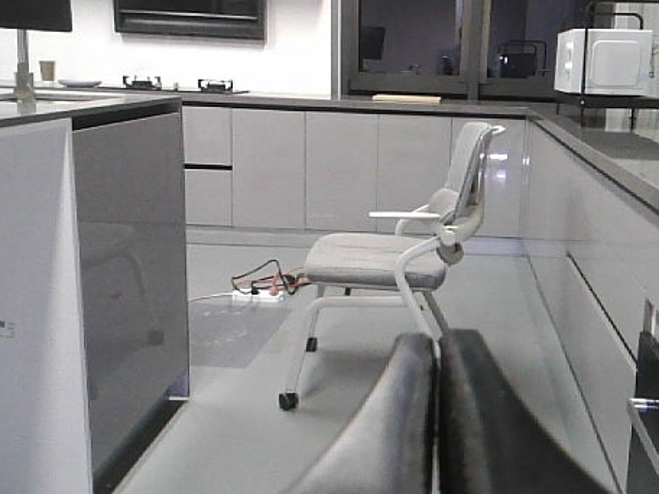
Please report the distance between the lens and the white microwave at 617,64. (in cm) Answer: ~265.2 cm
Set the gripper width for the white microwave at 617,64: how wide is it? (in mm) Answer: ~236 mm
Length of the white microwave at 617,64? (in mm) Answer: ~374 mm
